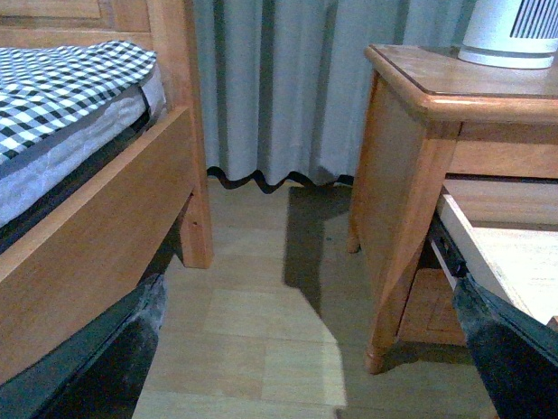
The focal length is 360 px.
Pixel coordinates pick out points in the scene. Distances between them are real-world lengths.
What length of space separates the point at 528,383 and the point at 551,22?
22.79 inches

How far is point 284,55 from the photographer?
0.93 m

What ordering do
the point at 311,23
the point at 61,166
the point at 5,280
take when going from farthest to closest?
the point at 311,23, the point at 61,166, the point at 5,280

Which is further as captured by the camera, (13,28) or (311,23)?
(311,23)

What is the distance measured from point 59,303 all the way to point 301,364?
44.8 centimetres

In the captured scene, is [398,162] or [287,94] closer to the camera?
[398,162]

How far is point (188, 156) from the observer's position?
2.130 feet

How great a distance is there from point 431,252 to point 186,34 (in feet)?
1.61

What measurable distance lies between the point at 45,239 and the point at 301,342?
506 mm

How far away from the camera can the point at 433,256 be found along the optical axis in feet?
1.58

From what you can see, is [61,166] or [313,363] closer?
[61,166]

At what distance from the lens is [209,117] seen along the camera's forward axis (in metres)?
1.04

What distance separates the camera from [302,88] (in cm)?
100.6

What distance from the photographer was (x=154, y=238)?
1.709 ft

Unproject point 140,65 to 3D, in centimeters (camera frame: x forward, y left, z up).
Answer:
(49.8, 19.2, 20.0)

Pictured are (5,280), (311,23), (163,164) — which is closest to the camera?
(5,280)

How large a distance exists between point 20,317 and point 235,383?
0.42m

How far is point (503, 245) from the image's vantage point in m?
0.43

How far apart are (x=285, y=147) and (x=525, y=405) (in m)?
1.04

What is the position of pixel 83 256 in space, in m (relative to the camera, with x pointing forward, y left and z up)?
(0.335, 0.184, -0.045)

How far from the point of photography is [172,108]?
0.63 meters

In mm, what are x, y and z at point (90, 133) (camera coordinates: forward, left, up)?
(389, 205, 83)

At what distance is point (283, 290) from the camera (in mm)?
792
